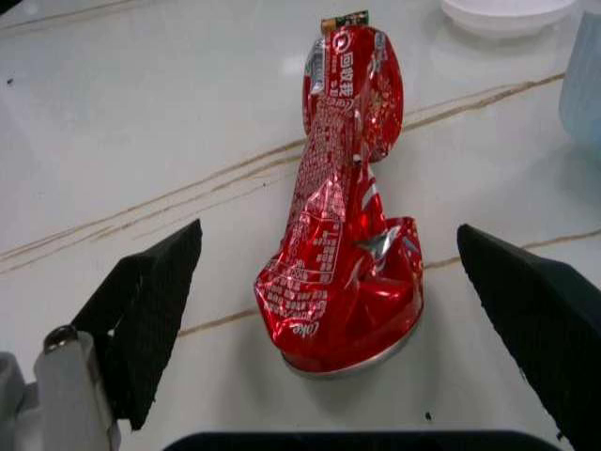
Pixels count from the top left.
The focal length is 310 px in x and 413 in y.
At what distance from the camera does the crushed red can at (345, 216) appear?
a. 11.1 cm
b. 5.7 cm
a.
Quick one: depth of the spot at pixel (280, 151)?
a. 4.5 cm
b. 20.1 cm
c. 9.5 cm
b.
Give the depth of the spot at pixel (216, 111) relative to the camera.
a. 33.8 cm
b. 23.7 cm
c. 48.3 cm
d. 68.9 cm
b.
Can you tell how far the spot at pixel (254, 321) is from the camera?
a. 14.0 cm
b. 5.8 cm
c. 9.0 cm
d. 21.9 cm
a.
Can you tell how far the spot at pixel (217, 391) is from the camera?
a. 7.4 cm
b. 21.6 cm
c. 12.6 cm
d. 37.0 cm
c.
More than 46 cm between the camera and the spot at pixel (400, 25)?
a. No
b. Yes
a.
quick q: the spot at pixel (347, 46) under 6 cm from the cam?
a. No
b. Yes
a.
